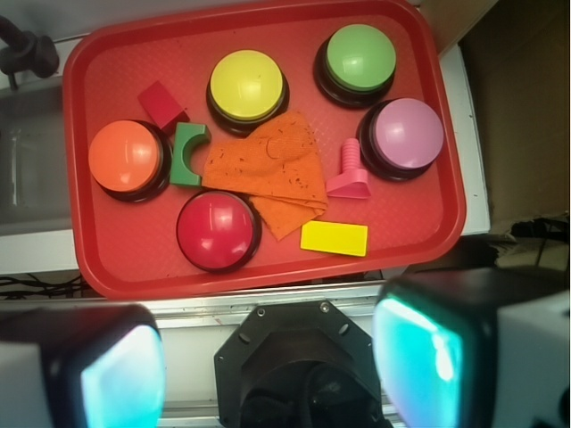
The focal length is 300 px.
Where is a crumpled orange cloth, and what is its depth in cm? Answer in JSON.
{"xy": [268, 170], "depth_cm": 28.6}
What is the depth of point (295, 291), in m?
0.300
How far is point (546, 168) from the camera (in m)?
0.257
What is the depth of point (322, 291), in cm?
29.6
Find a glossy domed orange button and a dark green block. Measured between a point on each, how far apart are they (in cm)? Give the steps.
Glossy domed orange button: pixel (125, 156), depth ~ 27.6 cm
Dark green block: pixel (189, 154), depth ~ 29.6 cm
Gap across the image ~ 5.7 cm
Depth gap = 29.6 - 27.6 = 2.0 cm
Total distance = sqrt(gap across the image**2 + depth gap**2) = sqrt(5.7**2 + 2.0**2) = 6.0 cm
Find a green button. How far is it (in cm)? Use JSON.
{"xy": [360, 60], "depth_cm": 28.6}
